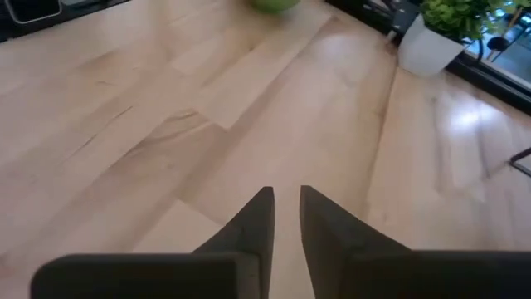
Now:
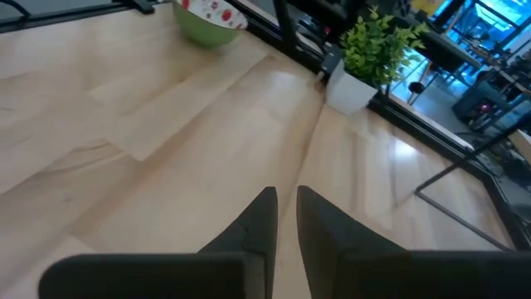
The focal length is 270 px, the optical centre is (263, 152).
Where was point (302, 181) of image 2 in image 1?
[383, 150]
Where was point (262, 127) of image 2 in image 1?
[336, 93]
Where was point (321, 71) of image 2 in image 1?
[392, 31]
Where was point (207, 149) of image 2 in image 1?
[286, 117]
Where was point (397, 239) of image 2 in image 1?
[492, 213]
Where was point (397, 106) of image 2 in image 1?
[485, 67]
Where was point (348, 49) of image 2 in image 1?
[432, 0]
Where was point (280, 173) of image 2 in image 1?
[360, 141]
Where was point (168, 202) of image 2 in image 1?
[256, 169]
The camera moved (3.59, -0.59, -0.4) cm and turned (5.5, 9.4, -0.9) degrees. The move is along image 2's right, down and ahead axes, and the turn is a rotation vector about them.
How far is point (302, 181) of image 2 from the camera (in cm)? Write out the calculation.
Same point in image 1: (383, 150)
Lens distortion: small
With the camera's turn undone = (383, 150) rotated by (-5.5, -9.4, 0.9) degrees = (333, 177)
Shift in x = 333 − 302 = 31 px
Pixels from centre = 333 − 263 = 70 px
Depth = (focal length × move right − pixels from centre × move ahead) / shift = (270 × 3.59 − 70 × (-0.4)) / 31 = (969.3 − (-28)) / 31 = 997.3 / 31 = 32.2 cm
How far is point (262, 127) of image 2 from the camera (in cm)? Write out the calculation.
Same point in image 1: (336, 93)
Lens distortion: small
With the camera's turn undone = (336, 93) rotated by (-5.5, -9.4, 0.9) degrees = (290, 122)
Shift in x = 290 − 262 = 28 px
Pixels from centre = 290 − 263 = 27 px
Depth = (focal length × move right − pixels from centre × move ahead) / shift = (270 × 3.59 − 27 × (-0.4)) / 28 = (969.3 − (-10.8)) / 28 = 980.1 / 28 = 35.0 cm
